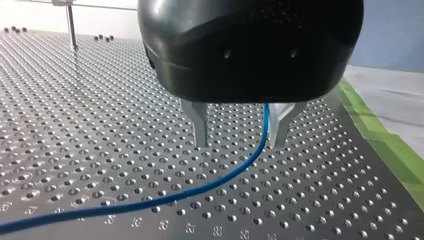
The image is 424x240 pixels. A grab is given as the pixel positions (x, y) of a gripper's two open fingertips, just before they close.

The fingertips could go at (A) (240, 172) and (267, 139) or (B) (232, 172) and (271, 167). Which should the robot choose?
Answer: A

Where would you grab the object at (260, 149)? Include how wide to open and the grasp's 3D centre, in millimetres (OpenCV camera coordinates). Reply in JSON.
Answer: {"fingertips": [[237, 153], [279, 145]], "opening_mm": 55, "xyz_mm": [47, 21, 326]}

